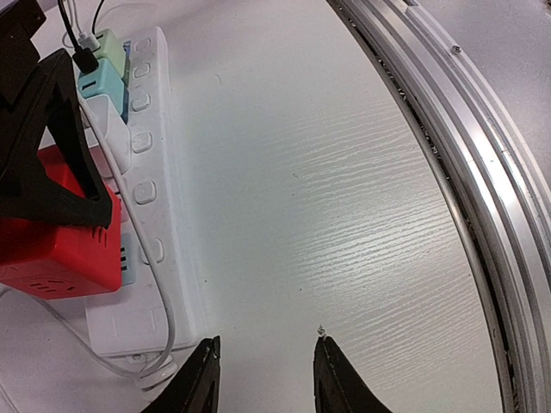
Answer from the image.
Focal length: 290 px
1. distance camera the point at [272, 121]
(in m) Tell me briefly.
It's 0.239 m away.
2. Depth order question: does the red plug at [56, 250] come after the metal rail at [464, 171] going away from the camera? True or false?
False
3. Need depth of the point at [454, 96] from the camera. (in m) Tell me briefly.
Roughly 0.226 m from the viewpoint.
